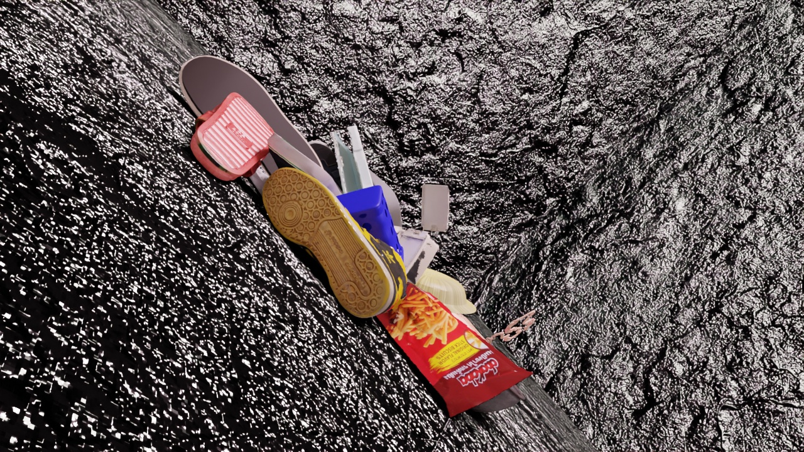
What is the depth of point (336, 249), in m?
0.719
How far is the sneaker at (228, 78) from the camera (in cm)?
98.9
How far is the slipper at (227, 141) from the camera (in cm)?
78.8
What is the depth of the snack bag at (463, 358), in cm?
78.0
